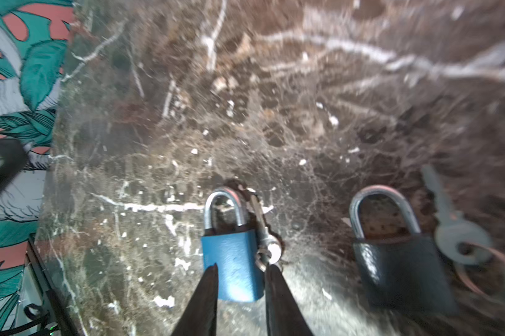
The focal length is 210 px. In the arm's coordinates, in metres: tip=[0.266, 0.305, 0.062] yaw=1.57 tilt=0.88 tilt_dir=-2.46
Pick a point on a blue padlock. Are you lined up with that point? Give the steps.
Blue padlock: pixel (233, 264)
Where the gripper would land, going straight down: (283, 253)
Gap right in the image ≈ -0.028 m
Gap up in the image ≈ -0.008 m
Image right, in the arm's axes = (cos(yaw), sin(yaw)) = (cos(1.57), sin(1.57)) = (0.001, 1.000)
Image up, in the arm's axes = (-sin(yaw), cos(yaw)) = (-1.000, 0.001)
Move = gap right × image right + gap up × image up = -0.028 × (0.001, 1.000) + (-0.008) × (-1.000, 0.001) = (0.008, -0.028) m
Target = tip + move = (0.266, 0.305) + (0.008, -0.028) = (0.274, 0.277) m
Distance to move = √(0.008² + (-0.028)²) = 0.029 m
Lined up (within 0.02 m)? 0.029 ≥ 0.02, so no
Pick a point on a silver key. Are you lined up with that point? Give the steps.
Silver key: pixel (261, 228)
Where the gripper would land, going straight down: (283, 253)
Gap right in the image ≈ -0.015 m
Gap up in the image ≈ 0.013 m
Image right, in the arm's axes = (cos(yaw), sin(yaw)) = (cos(1.57), sin(1.57)) = (0.001, 1.000)
Image up, in the arm's axes = (-sin(yaw), cos(yaw)) = (-1.000, 0.001)
Move = gap right × image right + gap up × image up = -0.015 × (0.001, 1.000) + 0.013 × (-1.000, 0.001) = (-0.013, -0.015) m
Target = tip + move = (0.266, 0.305) + (-0.013, -0.015) = (0.253, 0.290) m
Distance to move = √((-0.013)² + (-0.015)²) = 0.01985 m
Lined up (within 0.02 m)? 0.01985 < 0.02, so yes
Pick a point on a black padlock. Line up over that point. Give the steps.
Black padlock: pixel (401, 267)
Where the gripper would land, going straight down: (283, 253)
Gap right in the image ≈ 0.061 m
Gap up in the image ≈ 0.005 m, after correcting for the viewing angle (in raw pixels, the point is below the landing spot)
Image right, in the arm's axes = (cos(yaw), sin(yaw)) = (cos(1.57), sin(1.57)) = (0.001, 1.000)
Image up, in the arm's axes = (-sin(yaw), cos(yaw)) = (-1.000, 0.001)
Move = gap right × image right + gap up × image up = 0.061 × (0.001, 1.000) + 0.005 × (-1.000, 0.001) = (-0.005, 0.061) m
Target = tip + move = (0.266, 0.305) + (-0.005, 0.061) = (0.261, 0.366) m
Distance to move = √((-0.005)² + 0.061²) = 0.061 m
Lined up before the move (within 0.02 m)? 0.061 ≥ 0.02, so no
